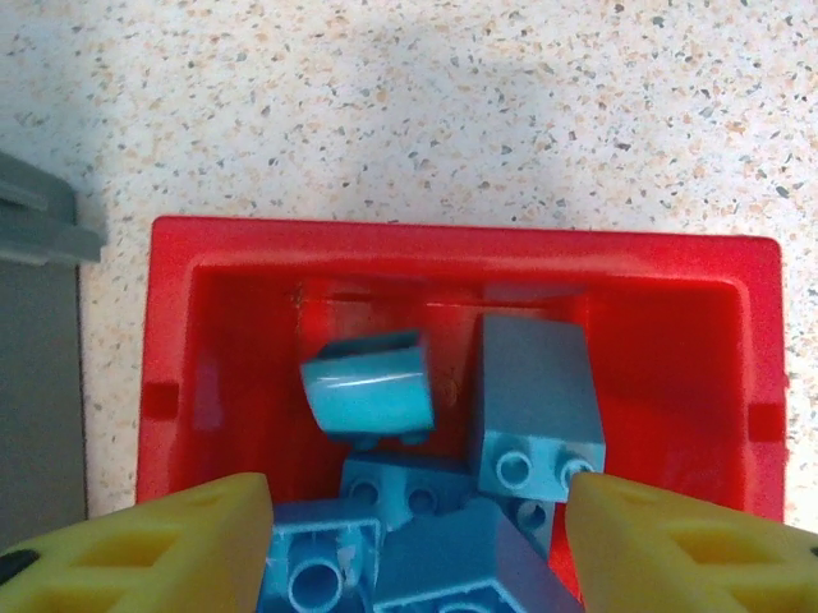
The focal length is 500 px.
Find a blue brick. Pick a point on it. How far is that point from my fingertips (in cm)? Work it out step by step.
Where the fingertips would meet: pixel (418, 497), depth ≈ 9.3 cm
Blue brick: pixel (538, 424), depth ≈ 13.1 cm
Forward = object depth − fingertip depth = 13.1 − 9.3 = 3.8 cm
Right of the fingertips ≈ 3.2 cm
Down from the fingertips ≈ -0.5 cm
Straight-line distance = √(forward² + right² + down²) = √(3.8² + 3.2² + (-0.5)²) = 5.0 cm
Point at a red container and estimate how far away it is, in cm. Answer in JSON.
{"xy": [678, 312], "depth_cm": 11.4}
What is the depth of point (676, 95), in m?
0.174
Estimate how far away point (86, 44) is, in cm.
17.4
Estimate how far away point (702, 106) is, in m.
0.173
